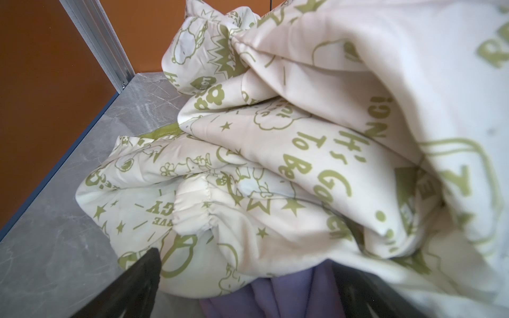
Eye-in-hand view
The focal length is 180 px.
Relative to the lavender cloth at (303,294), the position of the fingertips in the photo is higher.
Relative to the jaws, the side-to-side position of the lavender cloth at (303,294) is 3.2 cm to the right.
